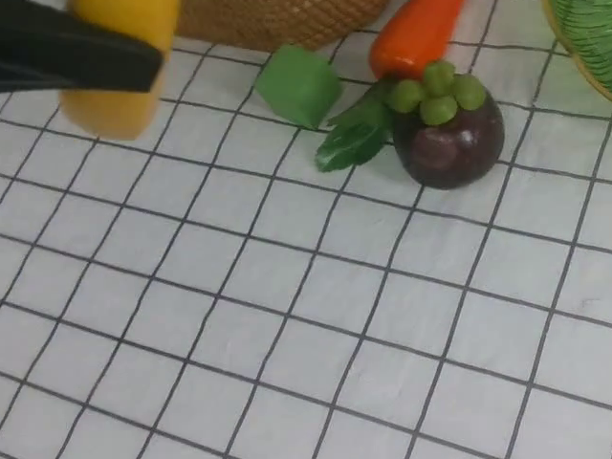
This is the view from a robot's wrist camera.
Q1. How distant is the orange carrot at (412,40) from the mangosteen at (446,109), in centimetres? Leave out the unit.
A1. 8.3

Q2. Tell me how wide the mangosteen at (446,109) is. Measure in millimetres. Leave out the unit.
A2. 59

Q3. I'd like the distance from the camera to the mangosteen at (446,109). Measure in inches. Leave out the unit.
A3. 17.9

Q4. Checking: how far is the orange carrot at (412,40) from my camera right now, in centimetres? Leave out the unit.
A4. 52.1

